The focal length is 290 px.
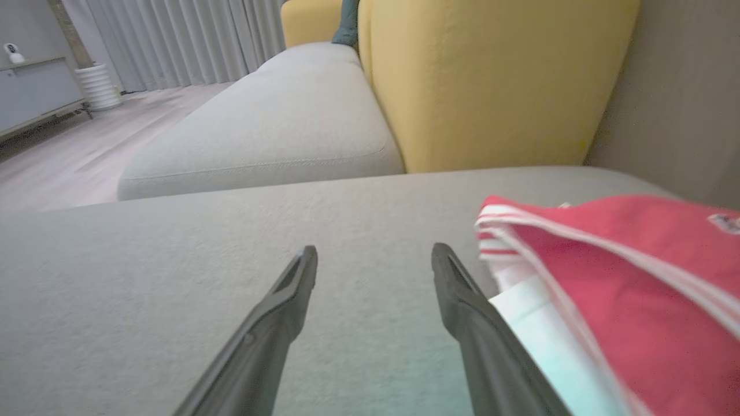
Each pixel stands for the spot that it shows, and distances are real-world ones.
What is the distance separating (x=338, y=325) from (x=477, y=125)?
1.270 ft

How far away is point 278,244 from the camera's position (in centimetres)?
24.7

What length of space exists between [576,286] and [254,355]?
0.15m

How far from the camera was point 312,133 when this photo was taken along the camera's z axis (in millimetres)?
561

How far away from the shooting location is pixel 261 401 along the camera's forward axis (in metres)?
0.06

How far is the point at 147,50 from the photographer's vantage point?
9.706ft

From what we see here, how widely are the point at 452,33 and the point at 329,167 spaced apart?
0.909ft

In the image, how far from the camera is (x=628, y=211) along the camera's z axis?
0.521ft

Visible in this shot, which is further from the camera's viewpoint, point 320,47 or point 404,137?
point 320,47

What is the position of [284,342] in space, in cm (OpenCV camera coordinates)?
(-2.4, 3.0, 7.8)

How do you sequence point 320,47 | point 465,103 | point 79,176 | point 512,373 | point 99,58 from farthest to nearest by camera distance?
1. point 99,58
2. point 320,47
3. point 79,176
4. point 465,103
5. point 512,373

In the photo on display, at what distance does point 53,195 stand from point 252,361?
185.3 cm

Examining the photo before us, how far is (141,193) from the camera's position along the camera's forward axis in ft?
1.68

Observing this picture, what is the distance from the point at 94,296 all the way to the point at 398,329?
0.765 ft

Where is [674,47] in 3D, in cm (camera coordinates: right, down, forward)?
(39.1, -23.7, 34.0)

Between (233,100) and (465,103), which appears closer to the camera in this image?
(465,103)

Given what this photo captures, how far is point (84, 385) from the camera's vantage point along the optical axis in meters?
0.16

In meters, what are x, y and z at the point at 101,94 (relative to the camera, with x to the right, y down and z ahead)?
(-2.470, -1.256, 2.501)

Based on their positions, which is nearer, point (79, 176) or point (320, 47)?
point (79, 176)

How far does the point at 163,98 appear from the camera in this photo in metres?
2.72

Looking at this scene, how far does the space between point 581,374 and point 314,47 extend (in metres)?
2.39

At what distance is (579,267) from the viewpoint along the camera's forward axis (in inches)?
5.90

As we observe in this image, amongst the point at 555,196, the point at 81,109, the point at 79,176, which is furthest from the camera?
the point at 81,109
